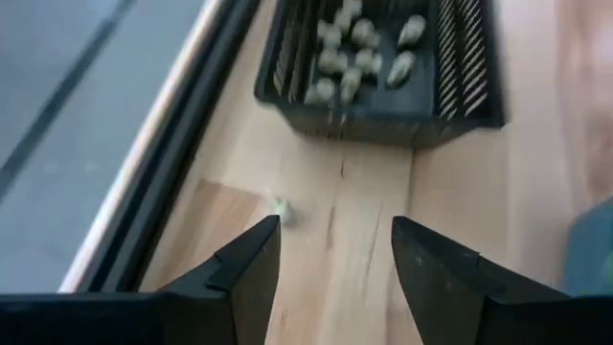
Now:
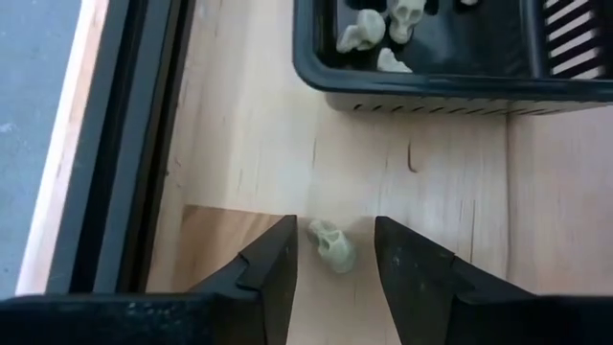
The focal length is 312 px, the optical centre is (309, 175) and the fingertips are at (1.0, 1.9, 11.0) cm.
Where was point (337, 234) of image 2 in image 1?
[286, 206]
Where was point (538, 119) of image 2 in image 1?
[435, 154]
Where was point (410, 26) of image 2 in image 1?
[351, 91]
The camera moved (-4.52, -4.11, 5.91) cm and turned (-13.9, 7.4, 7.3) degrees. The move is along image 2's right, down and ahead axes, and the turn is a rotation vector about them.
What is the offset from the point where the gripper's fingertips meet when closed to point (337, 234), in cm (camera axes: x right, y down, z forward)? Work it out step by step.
In image 1: (286, 206)
Lens distortion: small
With the camera's turn undone = (286, 206) rotated by (13.9, -7.4, -7.3) degrees = (244, 135)
Shift in y = 135 − 234 = -99 px
Pixels from centre = 135 − 175 = -40 px
Depth = (focal length × move down − pixels from centre × move ahead) ÷ shift = (312 × (-4.11) − (-40) × 5.91) ÷ (-99) = (-1282.32 − (-236.4)) ÷ (-99) = -1045.92 ÷ (-99) = 10.6 cm
Right of the camera = (x − centre x) × depth ÷ focal length = (337 − 309) × 10.6 ÷ 312 = 1.0 cm
Down from the camera = (y − centre y) × depth ÷ focal length = (234 − 175) × 10.6 ÷ 312 = 2.0 cm
Offset = (right, down, depth) − fingertips = (1.0, 2.0, 10.6) − (1.0, 1.9, 11.0) = (0.0, 0.1, -0.4) cm
Between the fingers? yes
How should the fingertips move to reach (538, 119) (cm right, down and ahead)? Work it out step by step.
In image 1: (435, 154)
Lens distortion: small
With the camera's turn undone = (435, 154) rotated by (13.9, -7.4, -7.3) degrees = (387, 64)
Shift in x = 387 − 538 = -151 px
Pixels from centre = 387 − 309 = 78 px
Depth = (focal length × move right − pixels from centre × move ahead) ÷ shift = (312 × (-4.52) − 78 × 5.91) ÷ (-151) = (-1410.24 − 460.98) ÷ (-151) = -1871.22 ÷ (-151) = 12.4 cm
Right of the camera ≈ 9.3 cm
Down from the camera ≈ -2.3 cm
Offset = (right, down, depth) − fingertips = (9.3, -2.3, 12.4) − (1.0, 1.9, 11.0) = (8.3, -4.2, 1.4) cm
Between the fingers? no
